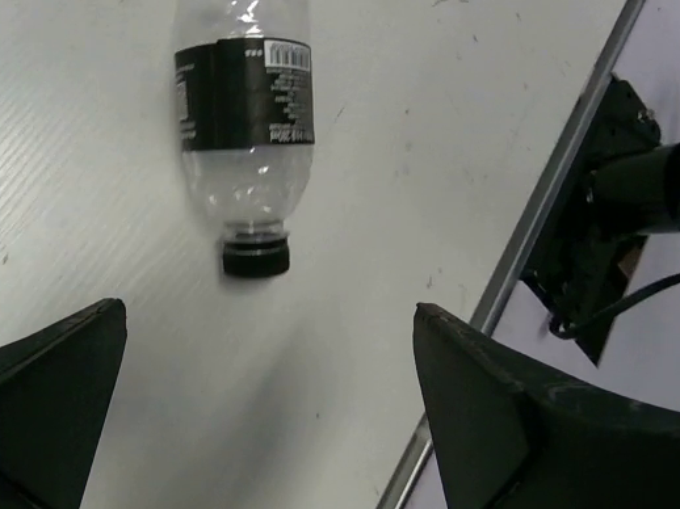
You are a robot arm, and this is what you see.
[request] Relative to where the hand is now, is the black-labelled bottle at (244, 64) left or right?
[reply] left
